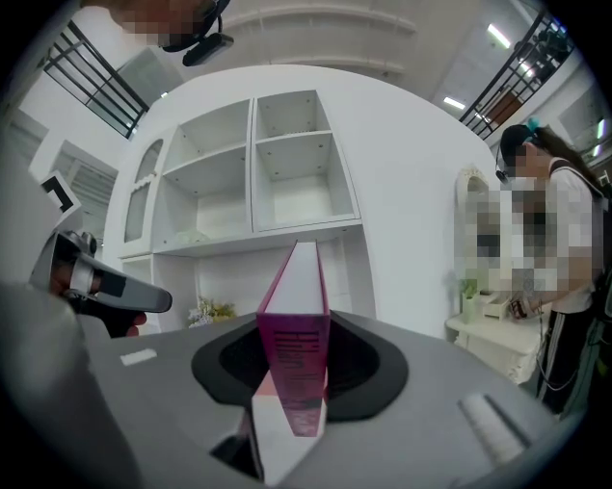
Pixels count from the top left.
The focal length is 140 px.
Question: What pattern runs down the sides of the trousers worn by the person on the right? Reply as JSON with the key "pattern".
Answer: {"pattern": "white stripes"}

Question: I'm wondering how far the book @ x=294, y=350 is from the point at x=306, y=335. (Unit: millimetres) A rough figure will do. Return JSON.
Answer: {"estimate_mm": 17}

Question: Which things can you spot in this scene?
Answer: I can spot a book, a white shelving unit, some flowers, a small white table with a mirror, handheld gripper parts, railings and people.

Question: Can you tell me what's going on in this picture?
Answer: A gripper's wide-angle camera shows a thick book held upright in front of a white shelving unit, with a person standing at a small white table on the right and another handheld gripper on the left.

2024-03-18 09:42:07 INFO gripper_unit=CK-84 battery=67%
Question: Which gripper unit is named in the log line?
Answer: The log line names gripper unit CK-84.

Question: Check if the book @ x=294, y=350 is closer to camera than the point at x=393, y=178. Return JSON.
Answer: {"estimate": true}

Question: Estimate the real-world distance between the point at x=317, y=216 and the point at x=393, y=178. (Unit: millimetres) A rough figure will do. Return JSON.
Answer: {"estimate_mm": 435}

